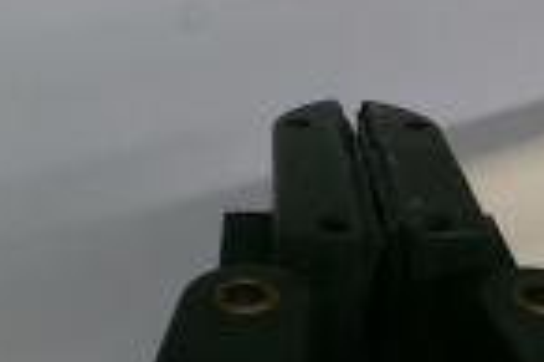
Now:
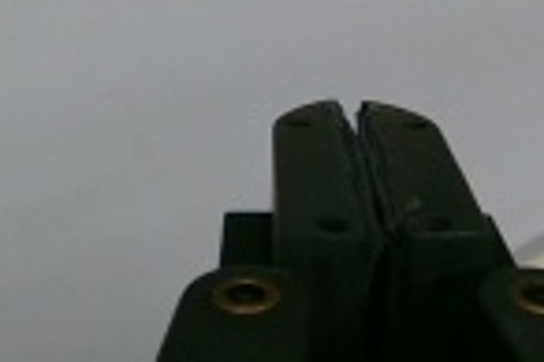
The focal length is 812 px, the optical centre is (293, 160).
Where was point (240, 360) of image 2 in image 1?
on the gripper
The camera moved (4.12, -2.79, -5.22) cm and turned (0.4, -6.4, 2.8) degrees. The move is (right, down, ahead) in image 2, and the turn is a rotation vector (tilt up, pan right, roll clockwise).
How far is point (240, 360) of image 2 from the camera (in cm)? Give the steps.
In image 1: it moves with the camera, so can't triangulate
Depth by eye ≈ 6.7 cm
